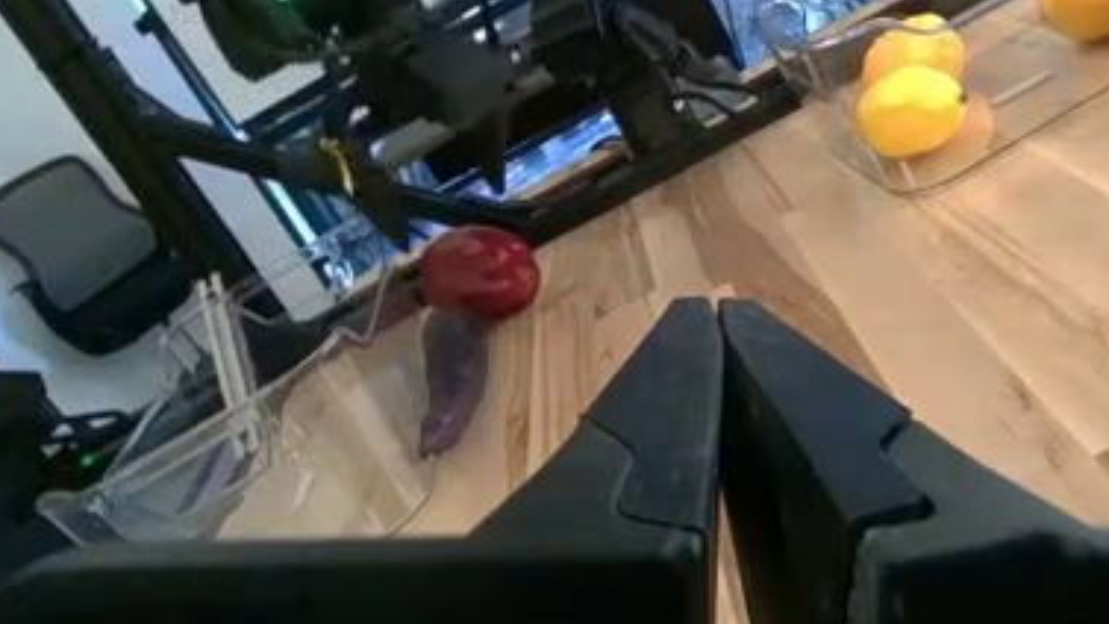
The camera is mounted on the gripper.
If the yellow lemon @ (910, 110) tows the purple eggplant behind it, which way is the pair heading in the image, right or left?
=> right
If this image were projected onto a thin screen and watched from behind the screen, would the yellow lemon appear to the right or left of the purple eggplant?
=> left
